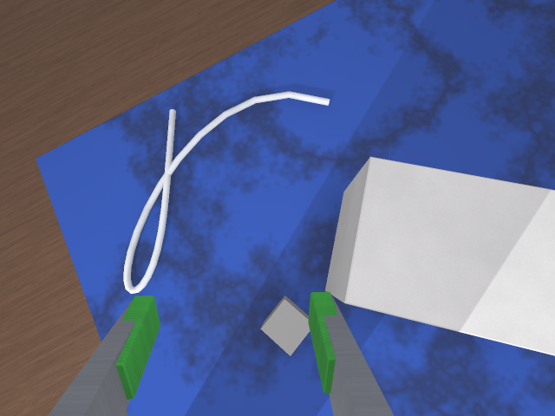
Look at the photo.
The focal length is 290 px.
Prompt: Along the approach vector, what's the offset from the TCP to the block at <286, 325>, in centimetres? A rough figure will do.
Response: Approximately 8 centimetres.

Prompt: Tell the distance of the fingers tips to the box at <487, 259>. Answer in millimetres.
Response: Approximately 158 millimetres.

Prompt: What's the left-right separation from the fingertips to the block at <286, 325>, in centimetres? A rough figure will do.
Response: Right 3 centimetres.

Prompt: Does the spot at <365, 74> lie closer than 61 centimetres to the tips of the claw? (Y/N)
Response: Y.

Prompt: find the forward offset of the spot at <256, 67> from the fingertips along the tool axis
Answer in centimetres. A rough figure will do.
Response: Approximately 27 centimetres.

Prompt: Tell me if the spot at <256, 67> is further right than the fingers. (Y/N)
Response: Y.

